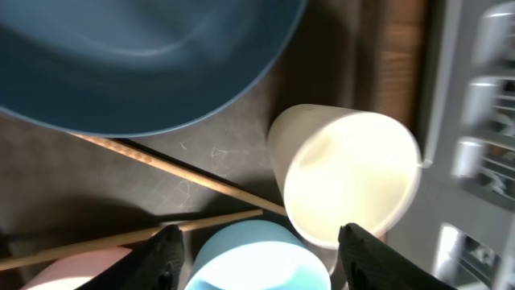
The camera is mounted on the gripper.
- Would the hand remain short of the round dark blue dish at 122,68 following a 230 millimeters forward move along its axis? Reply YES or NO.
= NO.
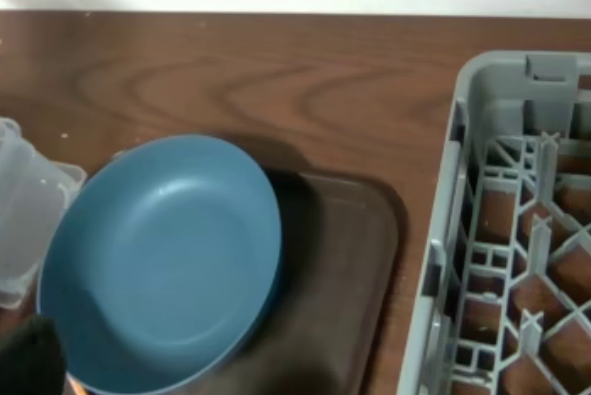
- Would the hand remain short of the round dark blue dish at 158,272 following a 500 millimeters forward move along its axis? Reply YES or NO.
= NO.
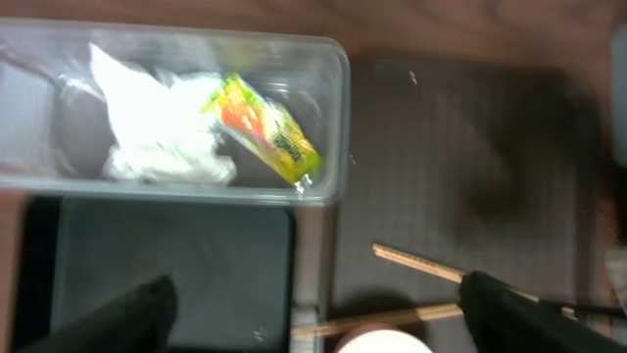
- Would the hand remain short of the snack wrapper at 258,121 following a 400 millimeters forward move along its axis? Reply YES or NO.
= NO.
